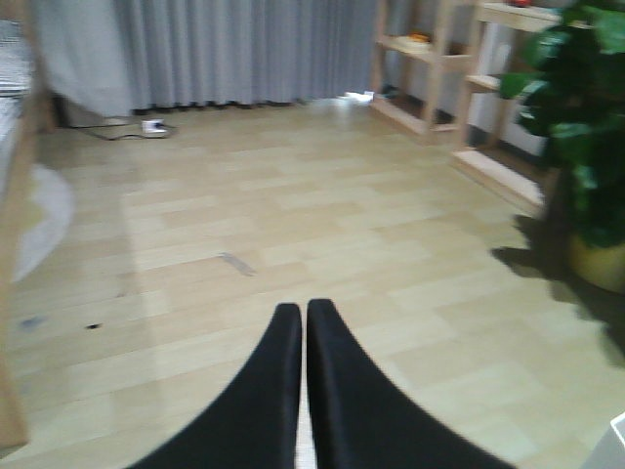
does the point at [332, 162] exceed 1.2 m in distance from the camera
Write 1 for yes and 0 for no. -> 1
Camera-to-point at [482, 176] range? -> The point at [482, 176] sits about 2.40 m away.
Compute the depth of the point at [539, 317] in camera coordinates. -> I'd estimate 1.56 m.
Which object has the greater depth, the point at [428, 416] or the point at [221, 71]? -> The point at [221, 71], it's more distant.
What depth would a depth sensor at the camera report for the point at [534, 406]? -> I'd say 1.25 m.
The point at [130, 366] — depth? -> Depth: 1.28 m.
